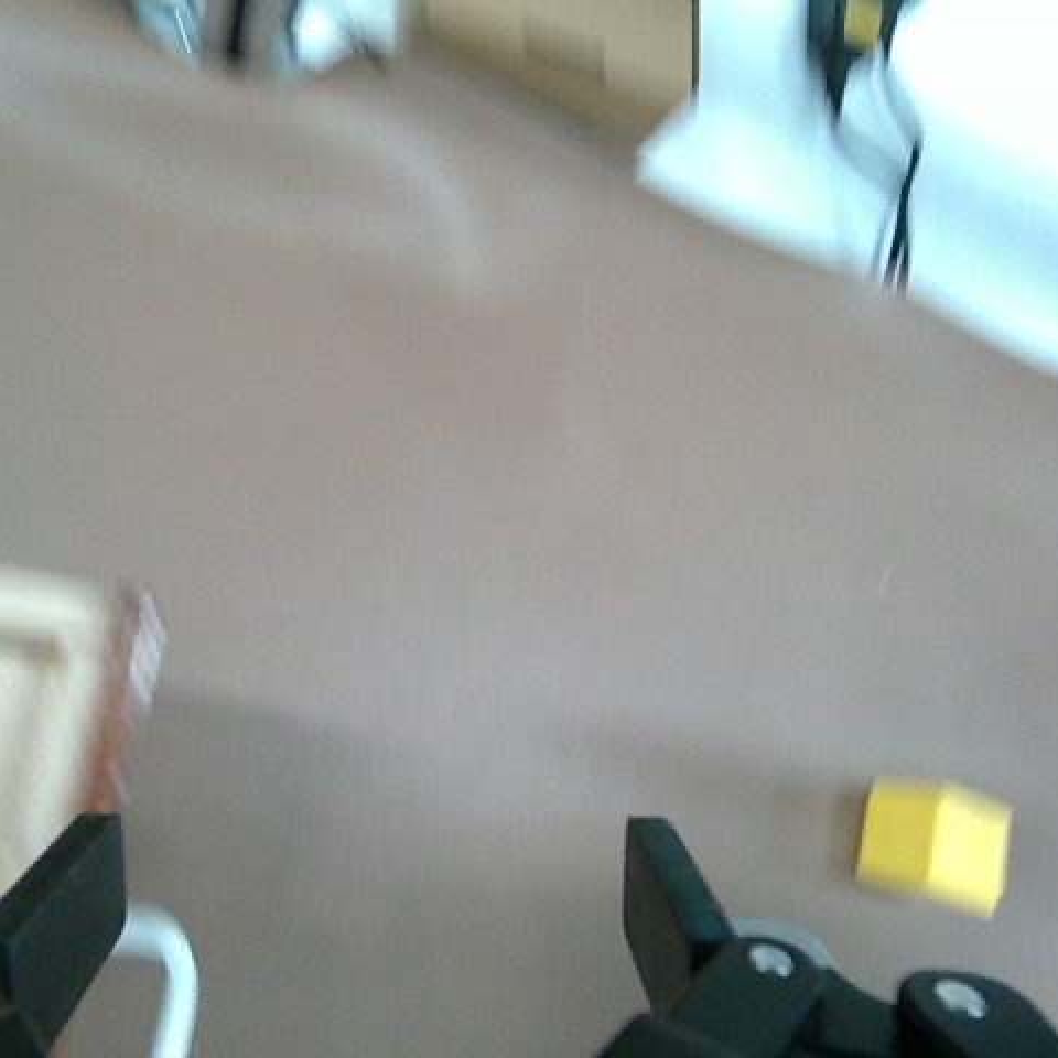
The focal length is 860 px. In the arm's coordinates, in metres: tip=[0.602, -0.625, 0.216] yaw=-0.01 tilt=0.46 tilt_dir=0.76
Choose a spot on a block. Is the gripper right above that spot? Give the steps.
Block: pixel (933, 836)
Going straight down, the gripper lands at: (234, 794)
Gap right in the image ≈ 0.352 m
Gap up in the image ≈ -0.032 m
Image right, in the arm's axes = (cos(yaw), sin(yaw)) = (cos(-0.01), sin(-0.01)) = (1.000, -0.010)
Image up, in the arm's axes = (-sin(yaw), cos(yaw)) = (0.010, 1.000)
Move = gap right * image right + gap up * image up = 0.352 * (1.000, -0.010) + (-0.032) * (0.010, 1.000) = (0.352, -0.036) m
Goal = tip + move = (0.602, -0.625) + (0.352, -0.036) = (0.954, -0.661) m
Length of the move = sqrt(0.352^2 + (-0.036)^2) = 0.354 m
Lined up (within 0.02 m)? 0.354 >= 0.02, so no
